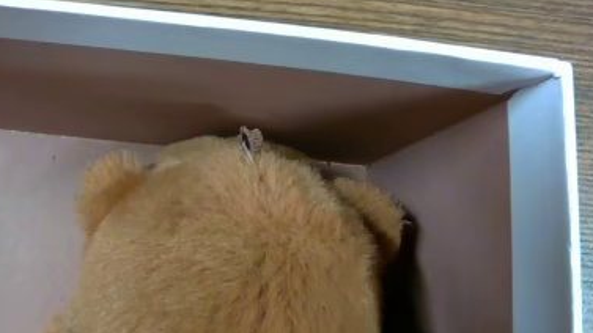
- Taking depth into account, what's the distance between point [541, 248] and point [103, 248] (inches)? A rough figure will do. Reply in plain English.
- The distance separating point [541, 248] and point [103, 248] is roughly 3 in.
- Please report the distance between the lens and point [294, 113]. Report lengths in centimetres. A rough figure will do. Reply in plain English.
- In camera coordinates, point [294, 113] has a depth of 11 cm.
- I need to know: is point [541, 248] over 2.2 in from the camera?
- yes
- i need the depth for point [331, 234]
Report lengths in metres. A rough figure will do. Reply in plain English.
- From where the picture was taken, point [331, 234] is about 0.09 m away.
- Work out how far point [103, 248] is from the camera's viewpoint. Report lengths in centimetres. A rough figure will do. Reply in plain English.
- The estimated depth of point [103, 248] from the camera is 9 cm.
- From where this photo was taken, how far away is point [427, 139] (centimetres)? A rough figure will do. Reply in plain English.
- Point [427, 139] appears at a camera distance of 12 cm.
